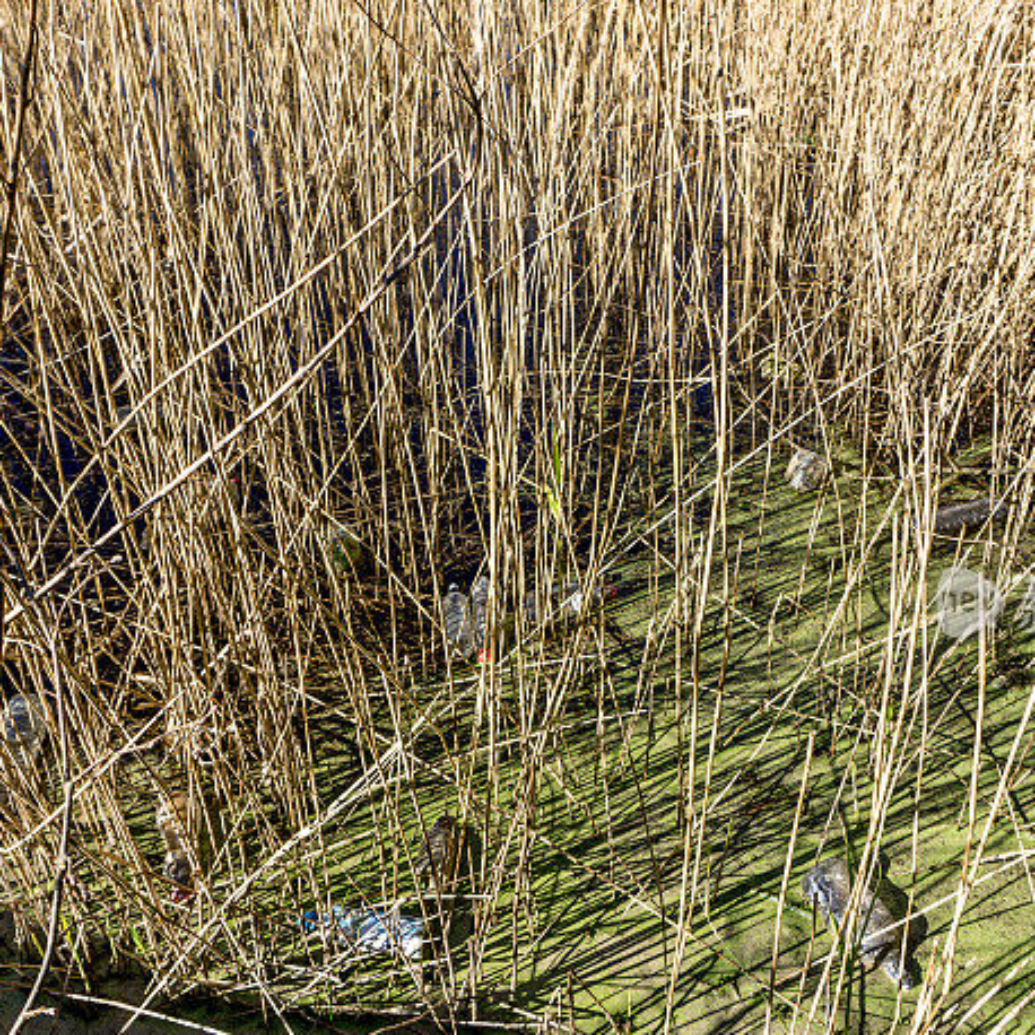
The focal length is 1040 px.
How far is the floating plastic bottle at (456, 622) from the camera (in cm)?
225.4
